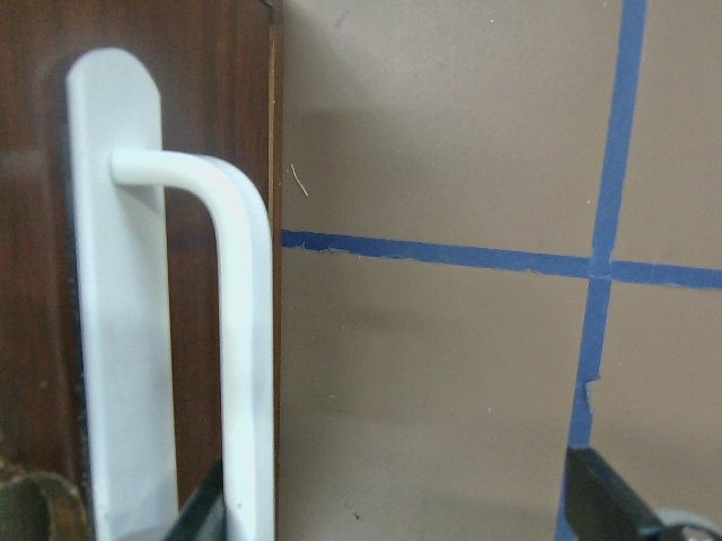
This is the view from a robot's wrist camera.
distance camera the spot at pixel [378, 195]
1. 0.266 m
2. 0.935 m
3. 0.615 m
4. 0.405 m
1
How far is the spot at pixel [514, 416] to the spot at pixel [353, 267]?
1. 0.112 m
2. 0.063 m
3. 0.200 m
4. 0.356 m
1
Along the viewing direction, how far away is the spot at pixel [530, 495]?
1. 0.063 m
2. 0.130 m
3. 0.031 m
4. 0.268 m
4
depth check: the spot at pixel [353, 267] vs the spot at pixel [602, 54], which is farther
1. the spot at pixel [353, 267]
2. the spot at pixel [602, 54]
1
